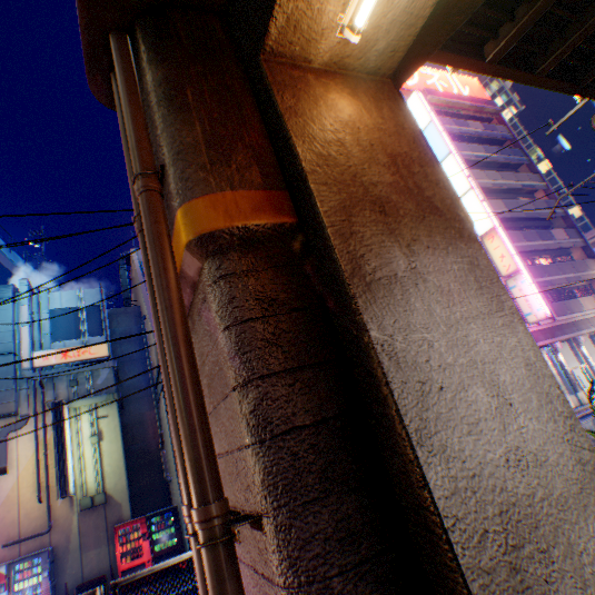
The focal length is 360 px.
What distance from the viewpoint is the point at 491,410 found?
95.3 inches

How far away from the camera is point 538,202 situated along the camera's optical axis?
3319 centimetres

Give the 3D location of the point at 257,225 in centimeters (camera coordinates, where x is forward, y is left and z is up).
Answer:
(281, 32, 57)

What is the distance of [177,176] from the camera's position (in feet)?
9.63

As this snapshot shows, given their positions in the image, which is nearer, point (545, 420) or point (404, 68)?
point (545, 420)

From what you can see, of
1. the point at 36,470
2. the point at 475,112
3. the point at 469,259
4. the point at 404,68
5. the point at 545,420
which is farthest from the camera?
the point at 475,112

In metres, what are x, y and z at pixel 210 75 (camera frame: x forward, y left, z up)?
(3.42, 0.83, 2.11)

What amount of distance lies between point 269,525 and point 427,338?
1574 millimetres

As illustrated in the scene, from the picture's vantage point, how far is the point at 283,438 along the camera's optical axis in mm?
2223

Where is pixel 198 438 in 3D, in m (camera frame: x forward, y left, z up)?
(2.29, 0.66, -0.94)

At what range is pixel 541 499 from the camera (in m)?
2.25

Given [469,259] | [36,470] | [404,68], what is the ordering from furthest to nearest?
[36,470]
[404,68]
[469,259]

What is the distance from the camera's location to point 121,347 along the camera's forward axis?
18.5m

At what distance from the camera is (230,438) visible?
263 centimetres

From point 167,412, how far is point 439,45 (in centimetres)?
1409

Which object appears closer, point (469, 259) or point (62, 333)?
point (469, 259)

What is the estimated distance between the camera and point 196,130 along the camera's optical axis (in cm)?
307

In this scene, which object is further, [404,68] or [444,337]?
[404,68]

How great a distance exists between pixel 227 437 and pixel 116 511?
47.4ft

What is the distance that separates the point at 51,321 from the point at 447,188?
17.5 metres

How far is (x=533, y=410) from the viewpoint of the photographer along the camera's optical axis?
8.43 ft

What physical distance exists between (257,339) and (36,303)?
17.5 meters

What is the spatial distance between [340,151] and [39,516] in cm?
1644
